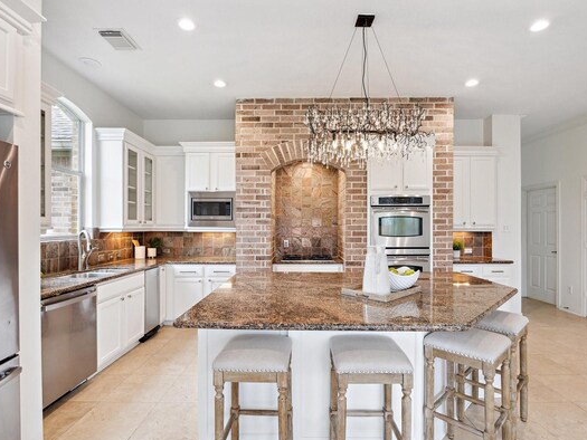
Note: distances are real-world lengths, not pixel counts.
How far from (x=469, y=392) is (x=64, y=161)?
4.38 metres

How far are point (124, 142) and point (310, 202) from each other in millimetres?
2454

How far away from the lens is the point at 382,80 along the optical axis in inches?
151

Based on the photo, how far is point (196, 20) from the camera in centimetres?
269

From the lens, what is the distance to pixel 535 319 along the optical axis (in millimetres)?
5102

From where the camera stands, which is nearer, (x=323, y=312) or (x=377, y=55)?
(x=323, y=312)

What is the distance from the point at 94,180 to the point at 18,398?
2829mm

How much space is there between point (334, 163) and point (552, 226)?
4.24 meters

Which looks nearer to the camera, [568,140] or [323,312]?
[323,312]

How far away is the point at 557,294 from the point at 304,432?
5.61 metres

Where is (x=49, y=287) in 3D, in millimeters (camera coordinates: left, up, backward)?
(1766, -490, -2585)

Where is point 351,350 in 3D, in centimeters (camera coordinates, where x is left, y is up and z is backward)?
(-29, -65, -179)

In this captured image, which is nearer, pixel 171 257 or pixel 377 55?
pixel 377 55

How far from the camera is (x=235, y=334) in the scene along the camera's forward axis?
6.64ft

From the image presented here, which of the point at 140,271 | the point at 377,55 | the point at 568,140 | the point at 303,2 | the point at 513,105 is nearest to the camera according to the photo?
the point at 303,2

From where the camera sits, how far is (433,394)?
1933 millimetres

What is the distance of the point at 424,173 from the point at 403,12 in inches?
81.8

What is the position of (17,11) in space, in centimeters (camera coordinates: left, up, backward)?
(140, 105, -181)

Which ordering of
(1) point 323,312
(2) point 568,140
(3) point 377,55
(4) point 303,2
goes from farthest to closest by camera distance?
(2) point 568,140, (3) point 377,55, (4) point 303,2, (1) point 323,312

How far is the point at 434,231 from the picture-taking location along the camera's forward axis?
4296mm

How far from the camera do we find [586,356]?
368 cm

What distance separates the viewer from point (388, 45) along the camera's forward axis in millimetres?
3068

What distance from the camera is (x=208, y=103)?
4499mm
